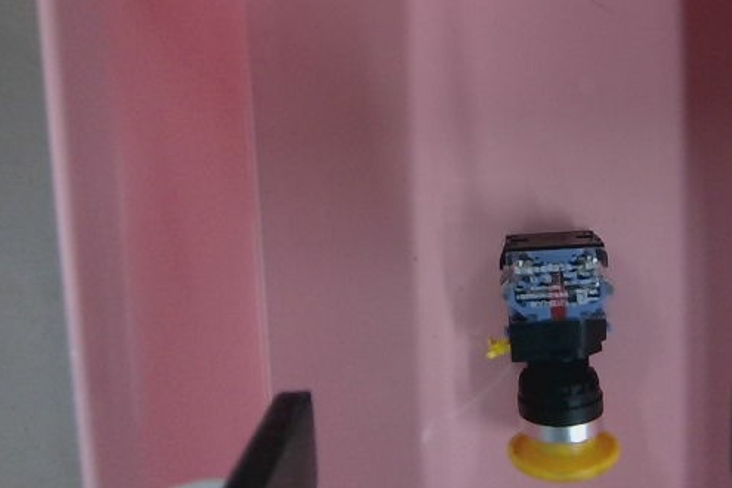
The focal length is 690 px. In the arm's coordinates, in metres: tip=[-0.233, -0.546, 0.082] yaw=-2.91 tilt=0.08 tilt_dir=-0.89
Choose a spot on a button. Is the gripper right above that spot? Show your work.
Button: pixel (559, 355)
Where the gripper would land: (513, 336)
Offset right in the picture ≈ 0.015 m
Offset up in the picture ≈ -0.007 m
Picture right, in the arm's axes = (cos(yaw), sin(yaw)) = (cos(-2.91), sin(-2.91)) = (-0.973, -0.230)
Picture up, in the arm's axes = (-sin(yaw), cos(yaw)) = (0.230, -0.973)
Move = offset right × picture right + offset up × picture up = 0.015 × (-0.973, -0.230) + (-0.007) × (0.230, -0.973) = (-0.016, 0.003) m
New position = tip + move = (-0.233, -0.546) + (-0.016, 0.003) = (-0.249, -0.543) m
Length of the move = √((-0.016)² + 0.003²) = 0.016 m
Lined up (within 0.02 m)? 0.016 < 0.02, so yes
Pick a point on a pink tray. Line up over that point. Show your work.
Pink tray: pixel (65, 169)
Where the gripper would land: (513, 336)
Offset right in the picture ≈ -0.104 m
Offset up in the picture ≈ 0.057 m
Picture right, in the arm's axes = (cos(yaw), sin(yaw)) = (cos(-2.91), sin(-2.91)) = (-0.973, -0.230)
Picture up, in the arm's axes = (-sin(yaw), cos(yaw)) = (0.230, -0.973)
Move = offset right × picture right + offset up × picture up = -0.104 × (-0.973, -0.230) + 0.057 × (0.230, -0.973) = (0.114, -0.032) m
New position = tip + move = (-0.233, -0.546) + (0.114, -0.032) = (-0.119, -0.578) m
Length of the move = √(0.114² + (-0.032)²) = 0.118 m
Lined up to begin with (within 0.02 m)? 0.118 ≥ 0.02, so no
